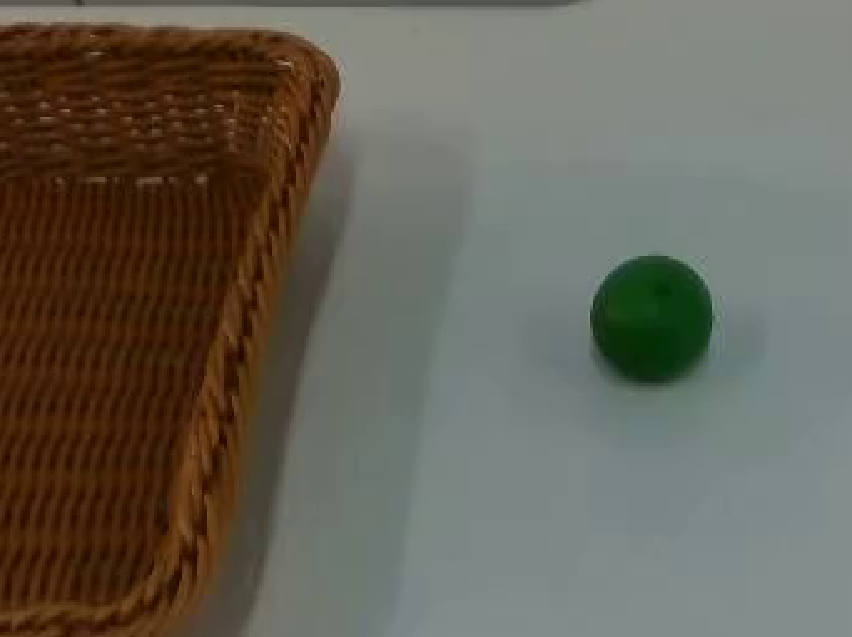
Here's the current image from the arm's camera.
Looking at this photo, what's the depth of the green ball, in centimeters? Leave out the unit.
53.1

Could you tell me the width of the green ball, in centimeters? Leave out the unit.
4.4

